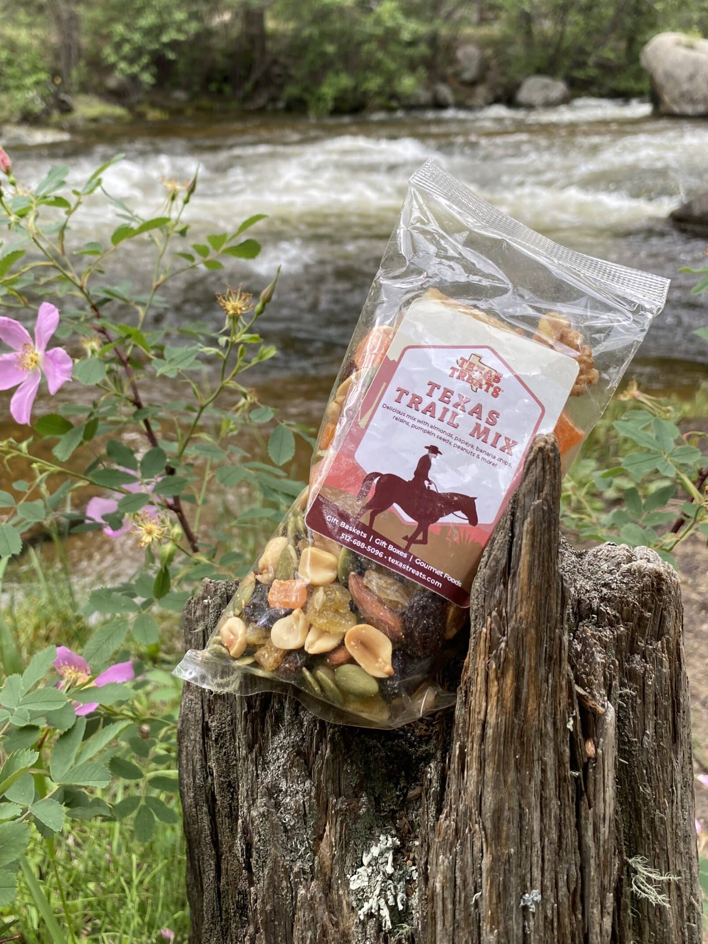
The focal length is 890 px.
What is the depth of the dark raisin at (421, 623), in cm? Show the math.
Edges: (426, 589), (421, 658)
Physical size: about 2.2 cm
Size in the image = sqrt((426 - 421)^2 + (658 - 589)^2) = 69 px
Distance = focal length * physical size / size in the image = 890 * 2.2 / 69 = 28.4 cm
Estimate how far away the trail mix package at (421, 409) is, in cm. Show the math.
Edges: (542, 235), (304, 701)
Physical size: about 16.9 cm
Size in the image = sqrt((542 - 304)^2 + (701 - 235)^2) = 523 px
Distance = focal length * physical size / size in the image = 890 * 16.9 / 523 = 28.8 cm
